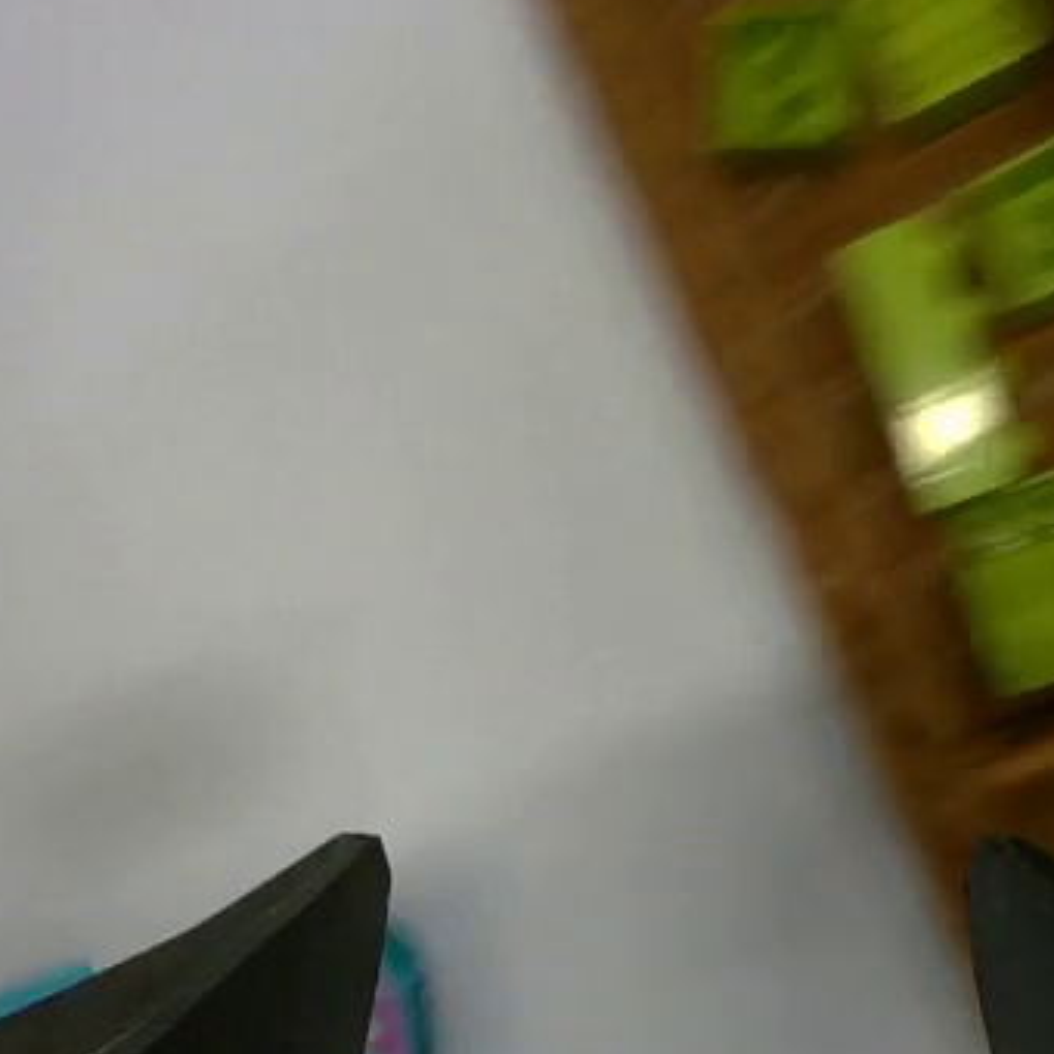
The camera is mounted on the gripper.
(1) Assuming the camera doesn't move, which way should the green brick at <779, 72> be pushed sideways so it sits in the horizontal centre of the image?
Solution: left
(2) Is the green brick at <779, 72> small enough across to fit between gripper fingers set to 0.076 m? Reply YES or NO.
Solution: YES
